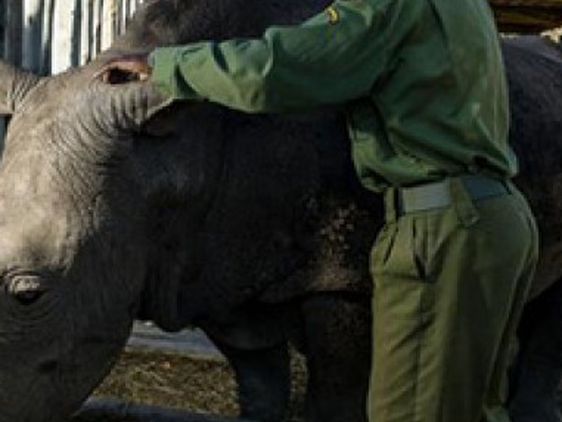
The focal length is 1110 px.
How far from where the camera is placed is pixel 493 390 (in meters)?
3.29

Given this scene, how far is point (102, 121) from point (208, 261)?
644 mm

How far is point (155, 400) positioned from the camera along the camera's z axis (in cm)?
553

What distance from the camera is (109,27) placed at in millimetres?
8940

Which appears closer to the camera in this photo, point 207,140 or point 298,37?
point 298,37

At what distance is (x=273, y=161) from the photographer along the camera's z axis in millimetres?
3557

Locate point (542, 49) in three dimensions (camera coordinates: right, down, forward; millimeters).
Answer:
(1357, -840, 5792)

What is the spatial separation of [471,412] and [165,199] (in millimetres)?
1087

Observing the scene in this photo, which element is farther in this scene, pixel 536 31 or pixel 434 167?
pixel 536 31

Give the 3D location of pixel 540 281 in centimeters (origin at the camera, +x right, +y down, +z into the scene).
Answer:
(111, 30, 476)

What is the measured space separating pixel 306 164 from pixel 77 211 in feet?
2.68

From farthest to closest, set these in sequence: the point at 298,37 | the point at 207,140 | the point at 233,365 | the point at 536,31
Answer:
1. the point at 536,31
2. the point at 233,365
3. the point at 207,140
4. the point at 298,37

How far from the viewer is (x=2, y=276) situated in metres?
2.96

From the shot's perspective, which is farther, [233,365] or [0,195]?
[233,365]

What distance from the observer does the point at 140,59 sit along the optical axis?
3.13 m

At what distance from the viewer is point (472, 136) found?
3037mm

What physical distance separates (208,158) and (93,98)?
17.1 inches

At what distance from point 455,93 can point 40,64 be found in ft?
14.4

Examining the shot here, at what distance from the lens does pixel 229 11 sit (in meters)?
3.65

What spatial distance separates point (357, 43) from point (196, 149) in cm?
77

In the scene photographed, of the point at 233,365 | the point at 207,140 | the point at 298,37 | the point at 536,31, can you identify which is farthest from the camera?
the point at 536,31

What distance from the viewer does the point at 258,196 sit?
11.7 ft

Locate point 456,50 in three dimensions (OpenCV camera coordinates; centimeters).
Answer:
(48, -43, 301)
